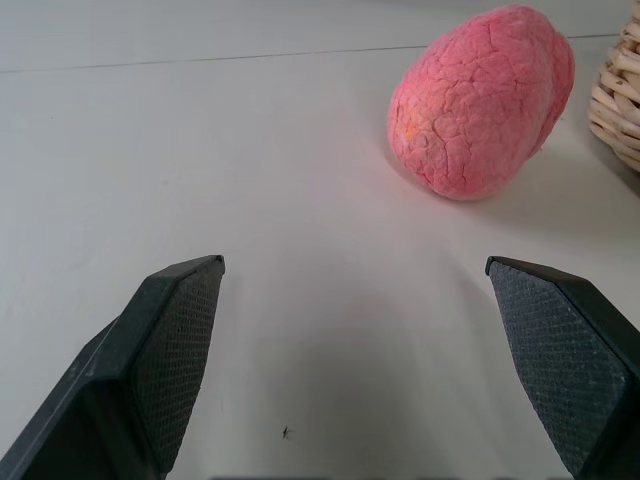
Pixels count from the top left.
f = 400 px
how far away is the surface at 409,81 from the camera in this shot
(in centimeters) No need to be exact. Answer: 15 centimeters
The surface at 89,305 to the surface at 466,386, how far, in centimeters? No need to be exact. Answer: 11 centimeters
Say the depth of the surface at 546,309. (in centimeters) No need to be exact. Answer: 8 centimeters
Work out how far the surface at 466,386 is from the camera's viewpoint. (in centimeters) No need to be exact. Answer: 11 centimeters
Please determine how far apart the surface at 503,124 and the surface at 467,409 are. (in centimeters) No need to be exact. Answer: 9 centimeters
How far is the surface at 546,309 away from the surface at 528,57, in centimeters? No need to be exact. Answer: 9 centimeters
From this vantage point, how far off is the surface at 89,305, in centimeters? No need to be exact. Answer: 12 centimeters
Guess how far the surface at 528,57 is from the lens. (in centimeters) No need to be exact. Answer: 13 centimeters
